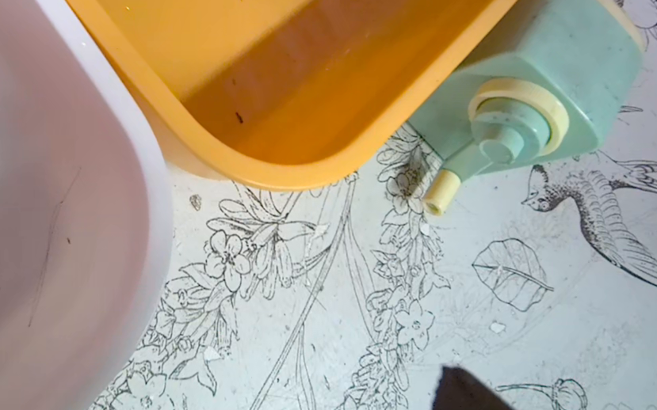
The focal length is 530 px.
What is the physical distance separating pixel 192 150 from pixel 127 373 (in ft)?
0.32

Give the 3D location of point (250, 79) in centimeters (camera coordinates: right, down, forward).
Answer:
(-3.7, -5.5, 24.6)

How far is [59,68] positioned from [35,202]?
63 millimetres

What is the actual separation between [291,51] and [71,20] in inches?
5.30

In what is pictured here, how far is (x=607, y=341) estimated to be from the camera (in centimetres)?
34.6

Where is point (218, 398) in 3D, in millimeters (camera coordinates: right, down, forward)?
(-46, 71, 227)

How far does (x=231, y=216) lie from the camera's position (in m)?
0.24

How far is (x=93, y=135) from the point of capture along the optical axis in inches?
6.30

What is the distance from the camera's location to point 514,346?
1.026 feet

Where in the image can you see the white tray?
(30,89)

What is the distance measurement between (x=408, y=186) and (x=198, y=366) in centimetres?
13.4

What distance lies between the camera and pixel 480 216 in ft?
1.03

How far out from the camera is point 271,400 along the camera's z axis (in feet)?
0.79

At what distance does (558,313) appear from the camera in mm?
331

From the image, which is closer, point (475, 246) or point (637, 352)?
point (475, 246)

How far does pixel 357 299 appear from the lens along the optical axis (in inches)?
10.54

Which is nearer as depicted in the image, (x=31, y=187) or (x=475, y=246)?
(x=31, y=187)

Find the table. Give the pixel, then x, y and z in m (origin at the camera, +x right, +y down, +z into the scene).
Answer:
[302, 328], at (-0.014, 0.048, 0.251)

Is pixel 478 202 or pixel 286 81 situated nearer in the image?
pixel 286 81
